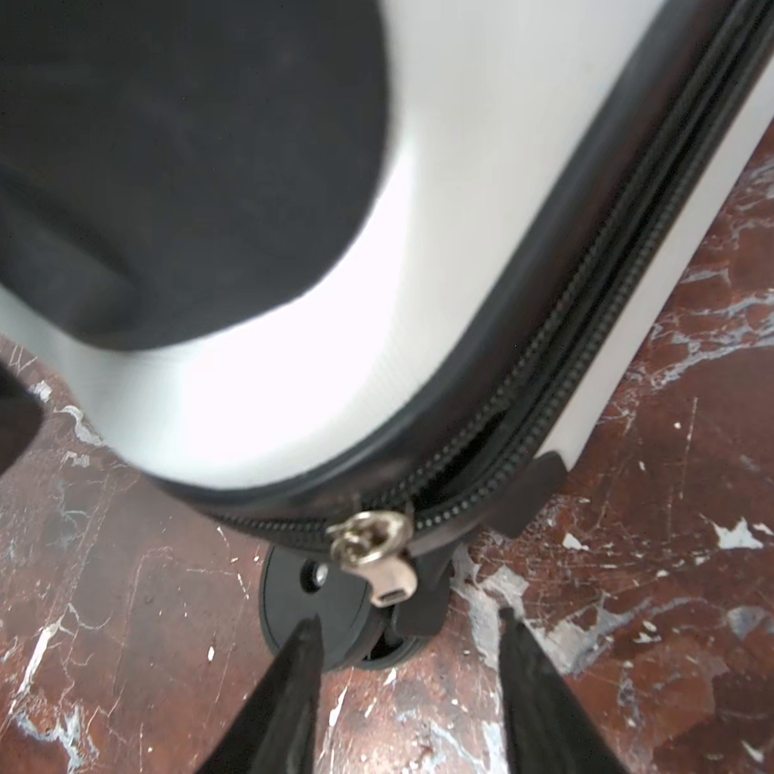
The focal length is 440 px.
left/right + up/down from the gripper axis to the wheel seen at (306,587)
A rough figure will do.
3 centimeters left, 4 centimeters down
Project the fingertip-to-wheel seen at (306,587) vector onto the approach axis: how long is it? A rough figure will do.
4 centimeters
